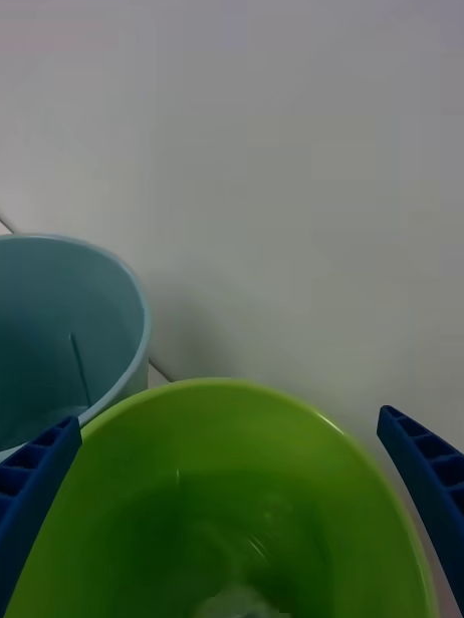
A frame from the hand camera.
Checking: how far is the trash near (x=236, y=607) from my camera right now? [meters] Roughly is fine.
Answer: 0.29 meters
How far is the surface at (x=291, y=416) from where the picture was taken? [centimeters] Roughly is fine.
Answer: 22 centimeters
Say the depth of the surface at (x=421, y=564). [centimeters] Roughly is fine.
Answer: 18 centimeters
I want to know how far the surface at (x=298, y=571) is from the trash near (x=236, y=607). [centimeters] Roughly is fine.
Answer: 6 centimeters
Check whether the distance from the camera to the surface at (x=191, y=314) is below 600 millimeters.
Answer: yes
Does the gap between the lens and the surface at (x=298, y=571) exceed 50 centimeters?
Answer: no
